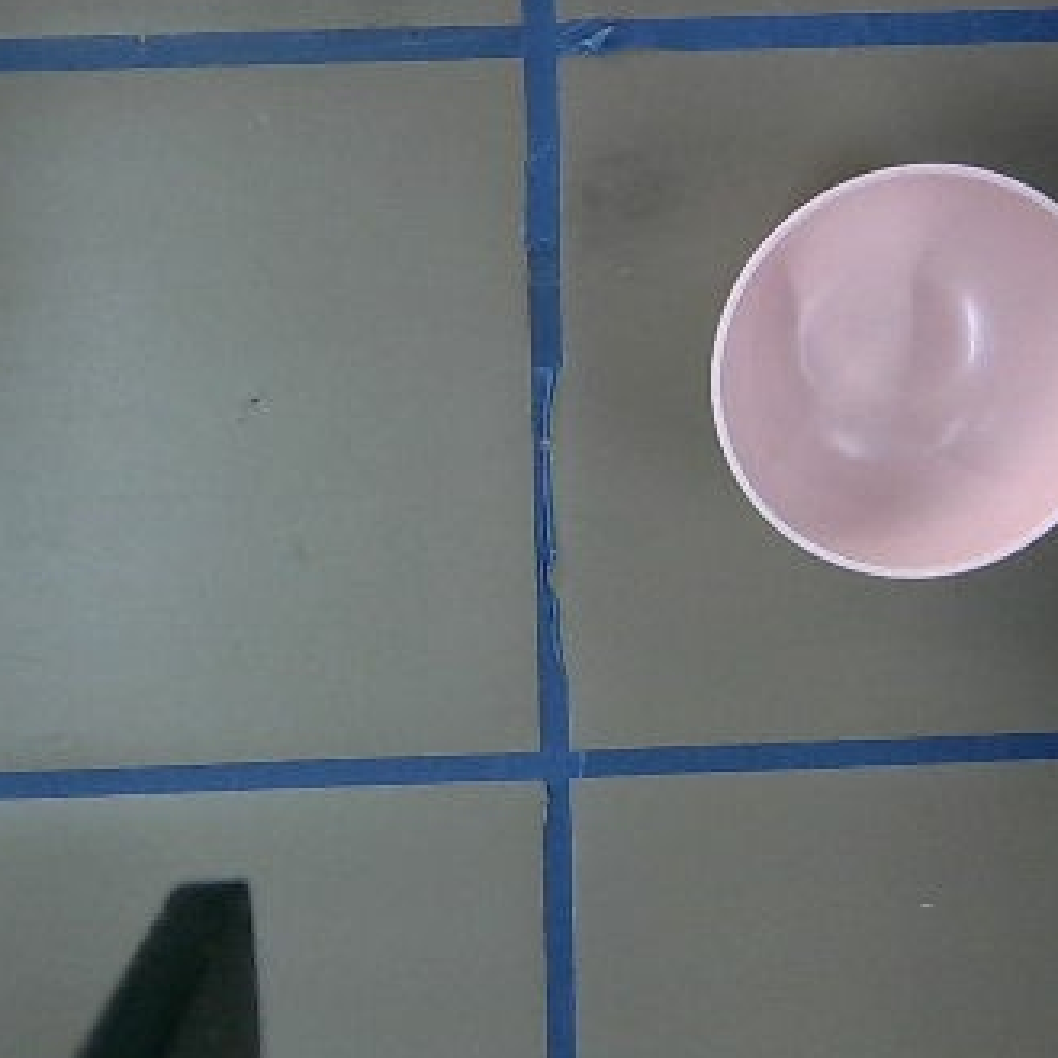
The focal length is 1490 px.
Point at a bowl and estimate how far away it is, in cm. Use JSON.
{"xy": [921, 358], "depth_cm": 46.8}
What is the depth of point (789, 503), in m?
0.44
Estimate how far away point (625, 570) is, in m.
0.48
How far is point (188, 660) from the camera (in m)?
0.48
